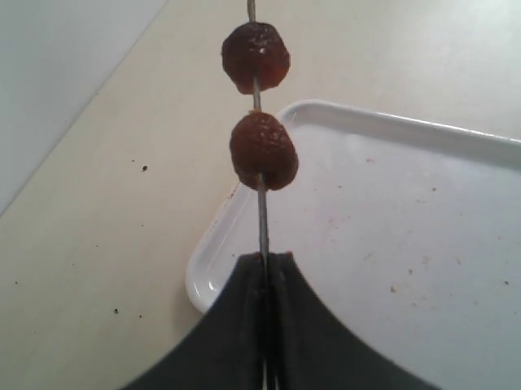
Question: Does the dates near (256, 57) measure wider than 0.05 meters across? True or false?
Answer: false

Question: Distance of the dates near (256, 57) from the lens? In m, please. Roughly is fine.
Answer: Roughly 0.13 meters from the viewpoint.

